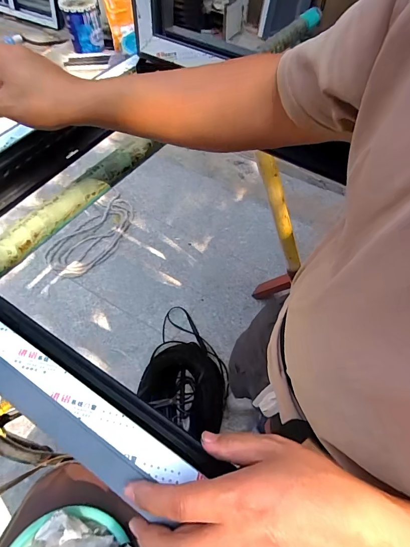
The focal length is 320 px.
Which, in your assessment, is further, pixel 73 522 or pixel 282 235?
pixel 282 235

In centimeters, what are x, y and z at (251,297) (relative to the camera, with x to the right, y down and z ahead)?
(24.8, 12.6, 168.6)

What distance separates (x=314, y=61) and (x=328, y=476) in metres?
0.351

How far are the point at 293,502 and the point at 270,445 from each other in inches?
1.77

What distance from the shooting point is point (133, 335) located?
1567 mm

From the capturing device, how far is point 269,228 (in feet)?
6.380

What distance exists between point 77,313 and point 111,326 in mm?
188

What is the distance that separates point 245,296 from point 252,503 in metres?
1.471

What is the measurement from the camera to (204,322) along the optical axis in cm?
158.7

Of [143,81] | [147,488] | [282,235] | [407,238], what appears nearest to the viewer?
[407,238]

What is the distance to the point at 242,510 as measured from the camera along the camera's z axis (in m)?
0.228

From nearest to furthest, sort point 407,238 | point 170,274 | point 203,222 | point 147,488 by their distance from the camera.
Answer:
point 407,238, point 147,488, point 170,274, point 203,222

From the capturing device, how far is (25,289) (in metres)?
1.647

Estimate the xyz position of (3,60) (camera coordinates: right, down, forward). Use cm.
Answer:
(-22.0, -23.2, 34.8)

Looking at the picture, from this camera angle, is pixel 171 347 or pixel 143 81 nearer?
pixel 143 81

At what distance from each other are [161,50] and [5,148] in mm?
315

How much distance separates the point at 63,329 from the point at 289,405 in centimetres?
140.2

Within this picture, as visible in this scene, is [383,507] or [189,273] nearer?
[383,507]

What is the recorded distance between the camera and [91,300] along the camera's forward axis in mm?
1644

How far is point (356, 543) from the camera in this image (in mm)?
219

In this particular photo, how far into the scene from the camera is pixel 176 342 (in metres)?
1.506

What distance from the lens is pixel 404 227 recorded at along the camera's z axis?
0.215 metres

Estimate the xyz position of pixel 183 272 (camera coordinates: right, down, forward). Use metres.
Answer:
(-0.118, -0.007, 1.760)
